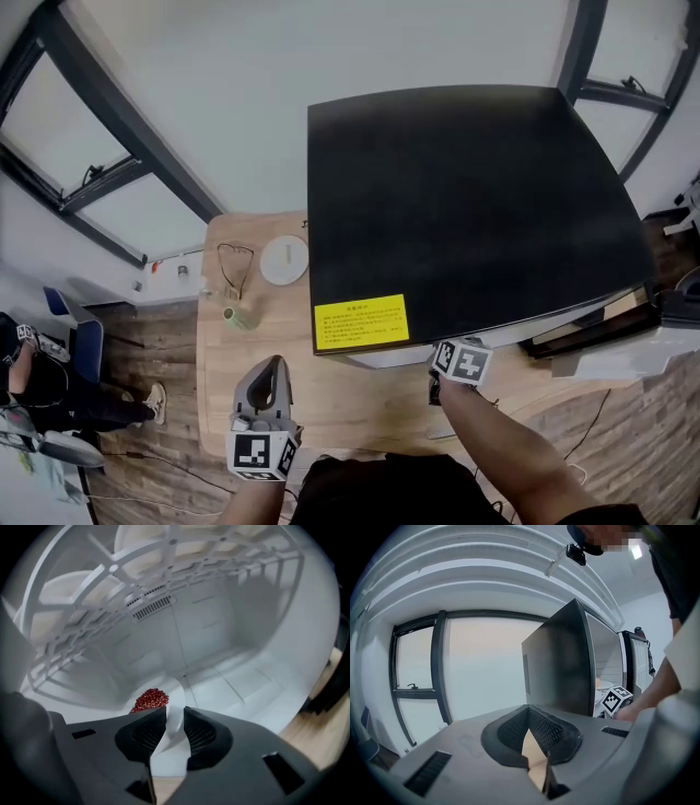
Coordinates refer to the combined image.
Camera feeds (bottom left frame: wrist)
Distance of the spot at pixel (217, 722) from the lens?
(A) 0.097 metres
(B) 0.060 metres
B

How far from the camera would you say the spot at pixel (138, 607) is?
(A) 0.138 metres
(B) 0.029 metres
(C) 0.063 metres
A

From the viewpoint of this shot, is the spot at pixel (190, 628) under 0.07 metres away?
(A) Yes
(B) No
B

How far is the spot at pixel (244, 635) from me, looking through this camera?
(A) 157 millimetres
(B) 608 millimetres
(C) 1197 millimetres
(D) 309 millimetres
A

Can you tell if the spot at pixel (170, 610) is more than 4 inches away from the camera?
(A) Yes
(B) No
A

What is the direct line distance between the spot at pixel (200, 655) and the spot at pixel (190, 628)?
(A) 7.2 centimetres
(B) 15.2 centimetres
A

